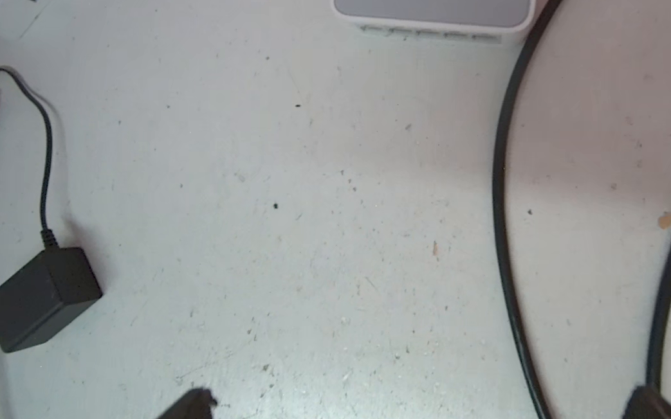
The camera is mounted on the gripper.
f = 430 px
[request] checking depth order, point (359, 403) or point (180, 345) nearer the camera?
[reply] Point (359, 403) is in front.
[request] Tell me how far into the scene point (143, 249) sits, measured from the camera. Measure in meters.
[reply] Estimated at 0.289 m.
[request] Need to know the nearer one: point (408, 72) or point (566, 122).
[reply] Pretty sure it's point (566, 122).
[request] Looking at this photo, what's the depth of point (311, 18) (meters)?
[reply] Point (311, 18) sits about 0.248 m away.
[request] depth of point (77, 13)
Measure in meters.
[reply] It's roughly 0.313 m from the lens.
